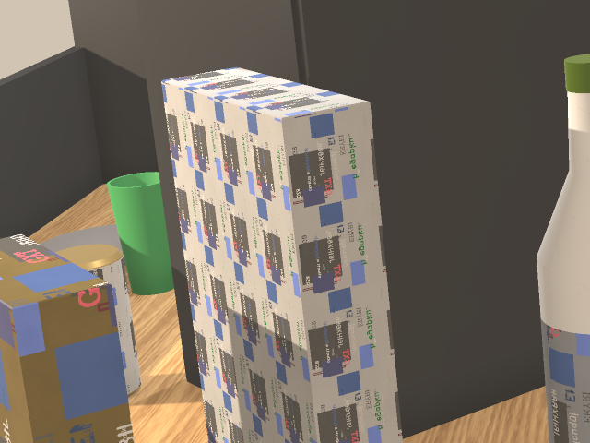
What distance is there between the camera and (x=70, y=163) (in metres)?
1.97

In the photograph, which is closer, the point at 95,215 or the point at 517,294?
the point at 517,294

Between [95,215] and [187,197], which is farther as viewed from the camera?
[95,215]

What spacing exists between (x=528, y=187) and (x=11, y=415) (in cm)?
44.4

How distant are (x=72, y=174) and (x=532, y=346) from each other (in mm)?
929

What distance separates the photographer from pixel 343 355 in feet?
2.94

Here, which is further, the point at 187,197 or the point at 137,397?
the point at 137,397

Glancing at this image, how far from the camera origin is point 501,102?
3.716 feet

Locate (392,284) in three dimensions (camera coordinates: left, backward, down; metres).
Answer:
(-0.070, -1.103, 0.045)

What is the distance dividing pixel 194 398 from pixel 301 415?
0.36 metres

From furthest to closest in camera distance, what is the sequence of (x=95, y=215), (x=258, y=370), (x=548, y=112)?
(x=95, y=215), (x=548, y=112), (x=258, y=370)

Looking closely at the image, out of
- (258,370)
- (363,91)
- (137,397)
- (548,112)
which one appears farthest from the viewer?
(137,397)

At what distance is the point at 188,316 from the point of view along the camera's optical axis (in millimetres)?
1267

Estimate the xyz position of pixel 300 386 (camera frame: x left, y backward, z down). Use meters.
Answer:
(-0.003, -0.907, 0.097)

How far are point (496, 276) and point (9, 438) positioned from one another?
0.40 metres

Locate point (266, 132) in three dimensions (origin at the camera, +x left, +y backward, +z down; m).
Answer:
(0.016, -0.875, -0.051)

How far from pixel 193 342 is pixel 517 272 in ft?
0.92

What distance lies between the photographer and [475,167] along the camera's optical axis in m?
1.13

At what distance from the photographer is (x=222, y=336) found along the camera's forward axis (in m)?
1.02

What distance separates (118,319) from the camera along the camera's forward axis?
4.117 feet

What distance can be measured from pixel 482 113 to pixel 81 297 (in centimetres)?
37.2

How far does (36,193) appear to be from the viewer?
186.4 cm

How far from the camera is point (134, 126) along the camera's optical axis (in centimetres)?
204.3
